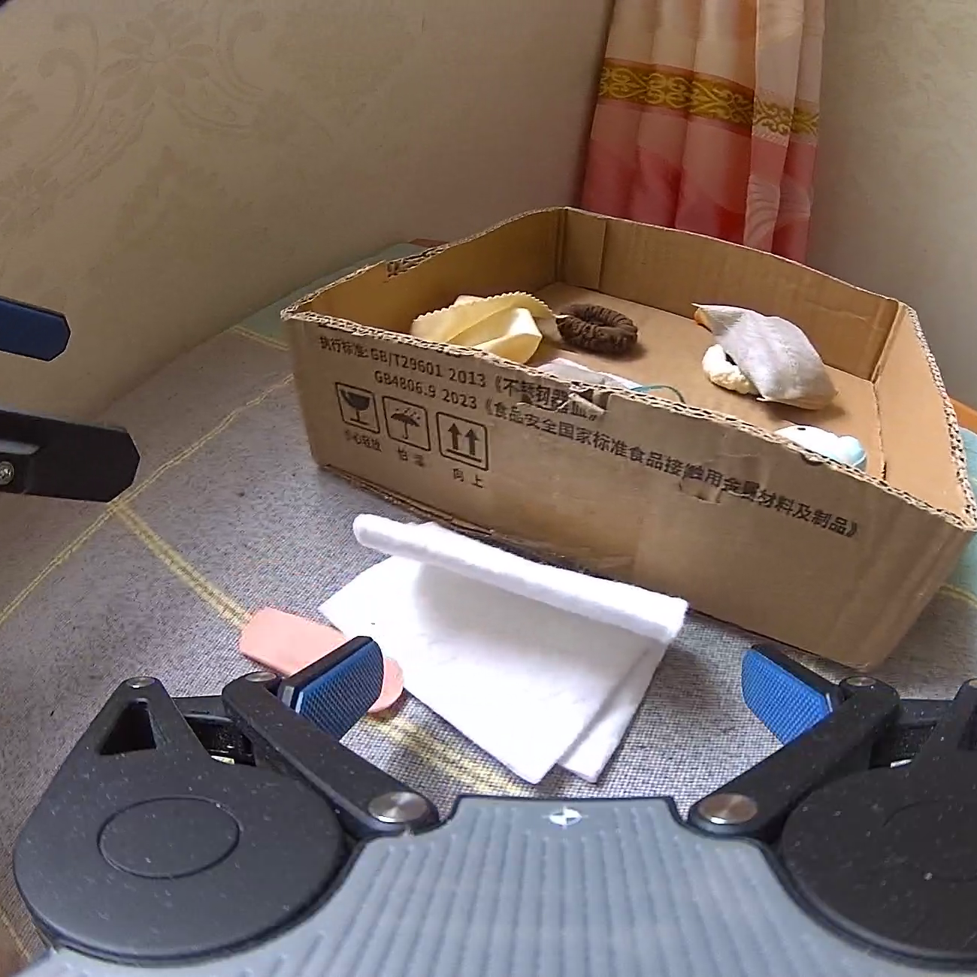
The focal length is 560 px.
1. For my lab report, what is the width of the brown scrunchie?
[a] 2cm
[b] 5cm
b
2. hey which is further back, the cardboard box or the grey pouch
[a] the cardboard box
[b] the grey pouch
b
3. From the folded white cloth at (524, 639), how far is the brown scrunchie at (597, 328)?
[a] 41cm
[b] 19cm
b
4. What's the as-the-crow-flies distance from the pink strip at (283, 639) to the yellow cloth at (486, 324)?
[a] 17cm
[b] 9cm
a
